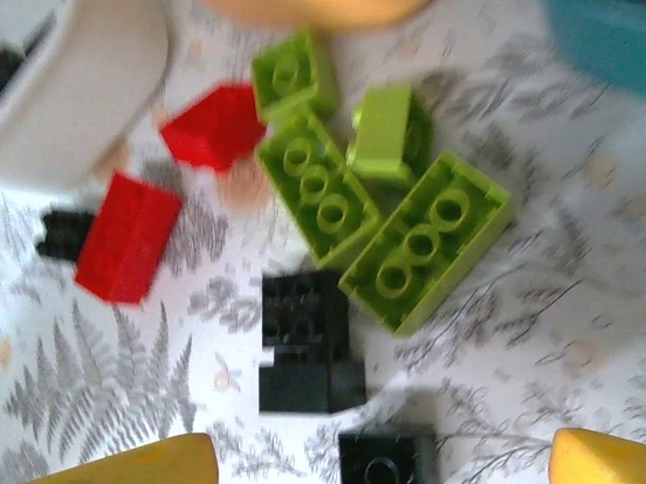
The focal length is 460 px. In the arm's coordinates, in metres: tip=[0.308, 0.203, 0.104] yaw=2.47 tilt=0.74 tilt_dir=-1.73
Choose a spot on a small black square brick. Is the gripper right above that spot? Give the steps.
Small black square brick: pixel (389, 474)
Spot straight below the gripper: (477, 412)
Offset right in the image ≈ -0.028 m
Offset up in the image ≈ -0.020 m
Image right, in the arm's axes = (cos(yaw), sin(yaw)) = (cos(2.47), sin(2.47)) = (-0.783, 0.622)
Image up, in the arm's axes = (-sin(yaw), cos(yaw)) = (-0.622, -0.783)
Move = offset right × image right + offset up × image up = -0.028 × (-0.783, 0.622) + (-0.020) × (-0.622, -0.783) = (0.034, -0.002) m
Goal = tip + move = (0.308, 0.203) + (0.034, -0.002) = (0.342, 0.201) m
Length of the move = √(0.034² + (-0.002)²) = 0.034 m
Lined up (within 0.02 m)? 0.034 ≥ 0.02, so no
